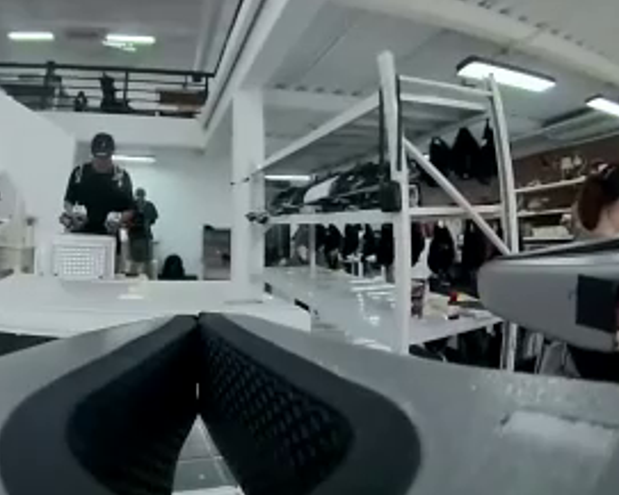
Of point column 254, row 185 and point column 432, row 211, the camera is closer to point column 432, row 211.
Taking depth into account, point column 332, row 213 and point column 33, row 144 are 3.42 m apart.
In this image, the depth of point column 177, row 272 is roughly 5.88 m.
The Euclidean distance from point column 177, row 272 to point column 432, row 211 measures 5.37 m.
